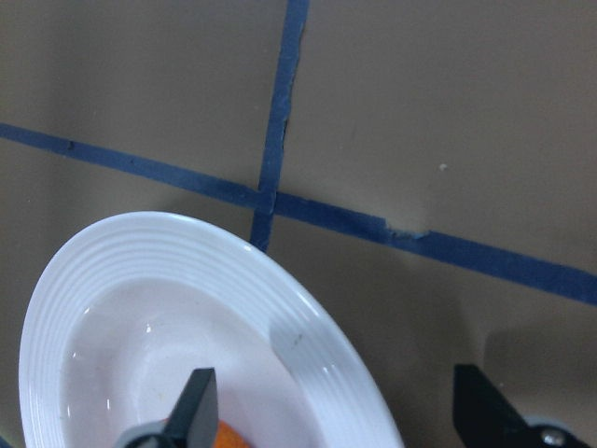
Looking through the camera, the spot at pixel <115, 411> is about 23.5 centimetres away.
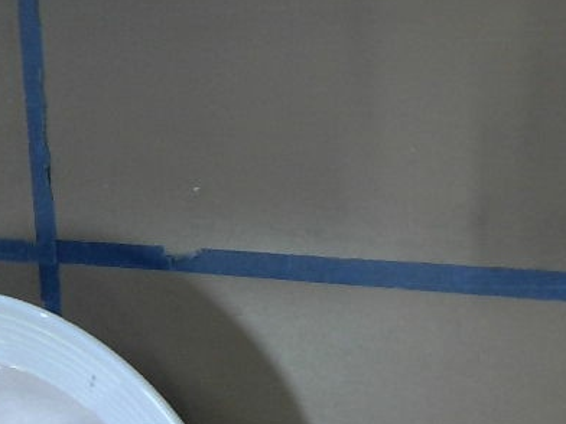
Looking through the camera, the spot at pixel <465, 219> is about 22.1 centimetres away.
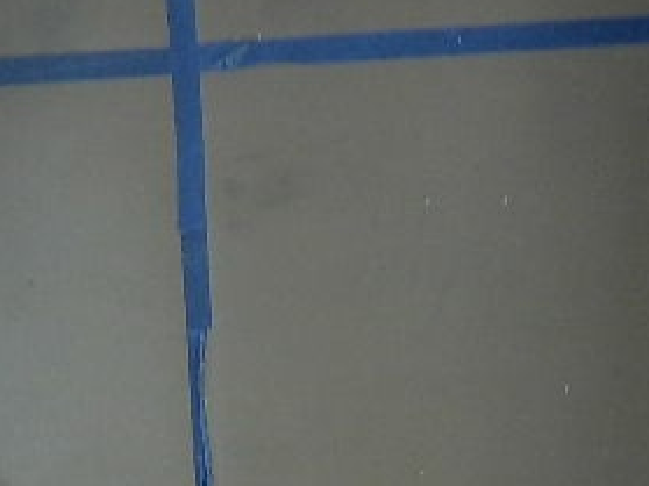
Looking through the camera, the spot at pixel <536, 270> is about 42.7 centimetres away.
